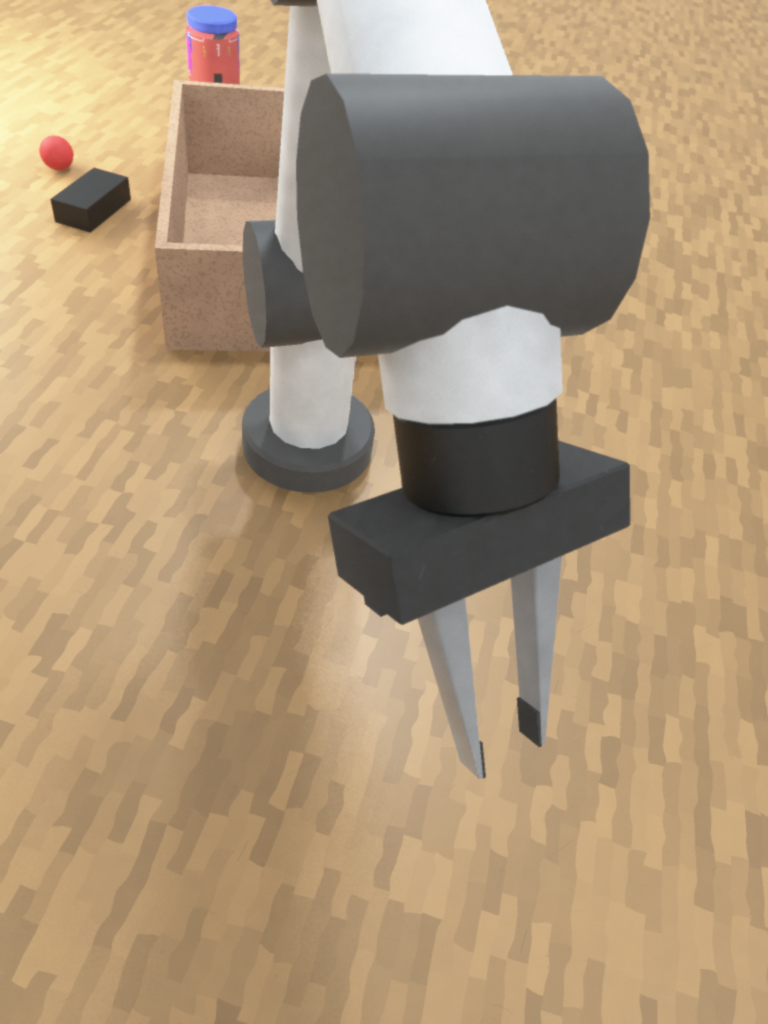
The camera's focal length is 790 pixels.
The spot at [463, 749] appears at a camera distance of 38.9 centimeters.
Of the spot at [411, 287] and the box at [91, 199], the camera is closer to the spot at [411, 287].
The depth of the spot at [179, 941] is 47.7 centimeters.
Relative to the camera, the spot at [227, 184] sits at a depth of 108.4 centimeters.
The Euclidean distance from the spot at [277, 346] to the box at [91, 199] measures 49.9 centimeters.
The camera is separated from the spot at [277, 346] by 62.8 centimeters.
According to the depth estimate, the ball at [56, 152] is 102.9 centimeters from the camera.
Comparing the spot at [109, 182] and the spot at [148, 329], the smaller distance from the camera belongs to the spot at [148, 329].
